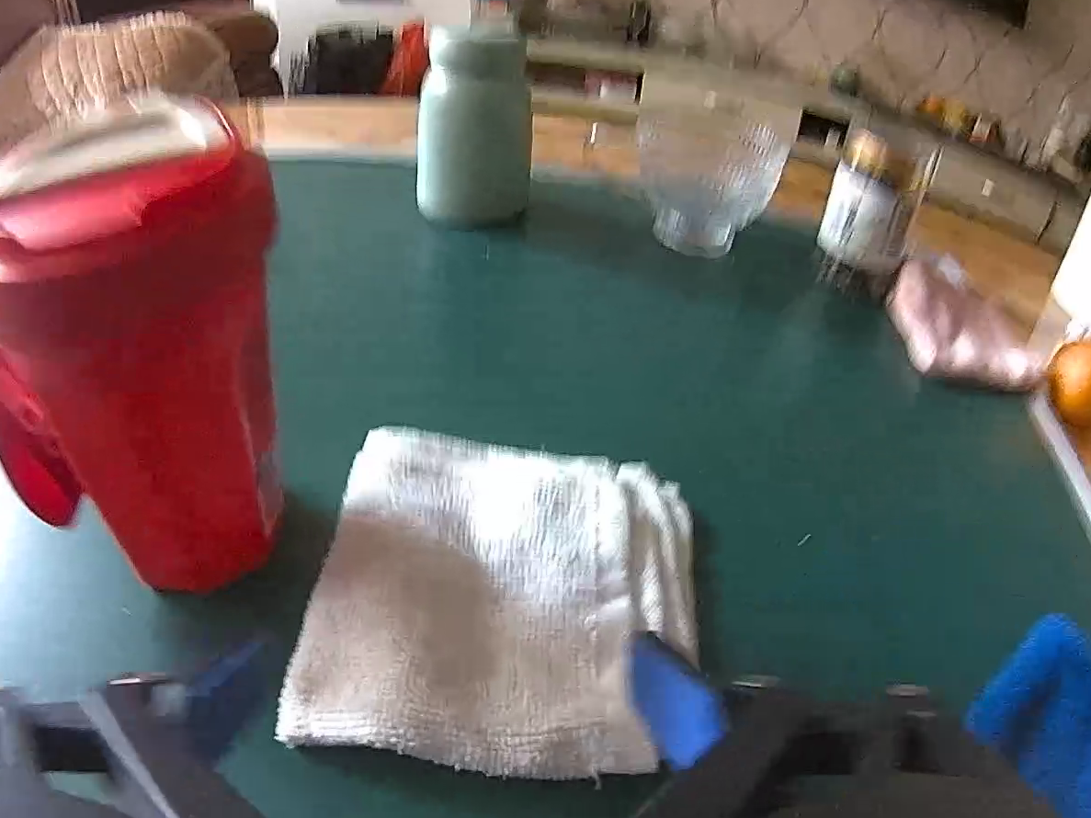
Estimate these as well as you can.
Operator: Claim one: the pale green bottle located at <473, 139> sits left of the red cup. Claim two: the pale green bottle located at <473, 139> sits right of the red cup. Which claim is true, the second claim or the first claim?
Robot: The second claim.
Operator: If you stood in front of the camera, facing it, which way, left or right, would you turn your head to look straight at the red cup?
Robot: Right.
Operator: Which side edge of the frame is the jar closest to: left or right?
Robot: Right.
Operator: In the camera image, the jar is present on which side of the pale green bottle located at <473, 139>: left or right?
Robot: Right.
